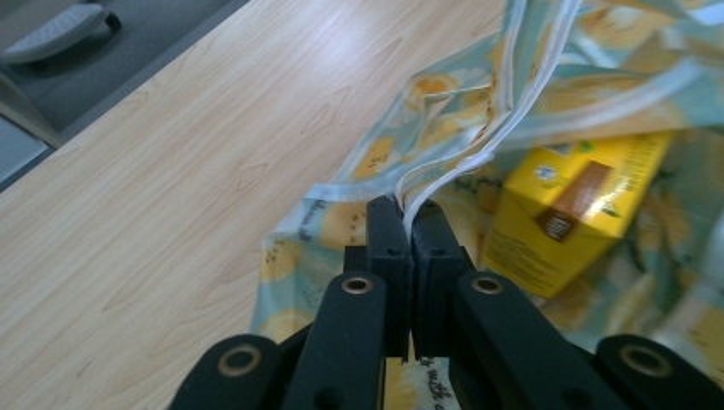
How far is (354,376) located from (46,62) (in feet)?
6.416

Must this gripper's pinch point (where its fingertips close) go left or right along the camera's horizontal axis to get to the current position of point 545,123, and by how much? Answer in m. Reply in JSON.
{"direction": "right", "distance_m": 0.054}

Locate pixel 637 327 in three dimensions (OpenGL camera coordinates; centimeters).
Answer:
(14.2, -6.3, -19.0)

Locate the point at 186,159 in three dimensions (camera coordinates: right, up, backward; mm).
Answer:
(-149, 39, -314)

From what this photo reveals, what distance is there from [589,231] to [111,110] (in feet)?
1.352

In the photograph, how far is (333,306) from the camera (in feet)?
0.218

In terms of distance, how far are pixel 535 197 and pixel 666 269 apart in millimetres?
116

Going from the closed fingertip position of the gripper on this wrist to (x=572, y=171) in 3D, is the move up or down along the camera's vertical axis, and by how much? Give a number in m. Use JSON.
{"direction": "up", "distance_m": 0.020}

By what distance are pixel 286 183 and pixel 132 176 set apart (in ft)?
0.467

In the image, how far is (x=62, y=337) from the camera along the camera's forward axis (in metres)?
0.257

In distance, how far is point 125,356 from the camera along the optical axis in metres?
0.243

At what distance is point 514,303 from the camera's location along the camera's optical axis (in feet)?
0.214

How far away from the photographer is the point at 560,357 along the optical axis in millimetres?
53

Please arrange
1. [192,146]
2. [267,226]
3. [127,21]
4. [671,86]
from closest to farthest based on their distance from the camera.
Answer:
[671,86], [267,226], [192,146], [127,21]

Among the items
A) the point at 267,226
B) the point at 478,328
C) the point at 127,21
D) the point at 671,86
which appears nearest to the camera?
the point at 478,328

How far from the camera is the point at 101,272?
27.6 cm

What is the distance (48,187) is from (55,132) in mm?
1169

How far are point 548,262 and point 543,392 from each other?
0.411 ft

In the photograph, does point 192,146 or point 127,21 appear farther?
point 127,21

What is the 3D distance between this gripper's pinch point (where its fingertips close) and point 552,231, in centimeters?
6.8

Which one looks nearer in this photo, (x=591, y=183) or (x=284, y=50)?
(x=591, y=183)

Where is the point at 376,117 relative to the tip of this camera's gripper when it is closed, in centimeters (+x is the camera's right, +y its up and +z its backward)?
(0.2, 7.9, -18.6)

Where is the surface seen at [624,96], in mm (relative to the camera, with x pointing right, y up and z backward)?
(87, 36, -122)

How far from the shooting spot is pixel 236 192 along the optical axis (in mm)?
289

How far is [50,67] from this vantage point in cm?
143.2

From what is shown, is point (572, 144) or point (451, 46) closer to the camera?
point (572, 144)

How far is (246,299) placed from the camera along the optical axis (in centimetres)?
24.7
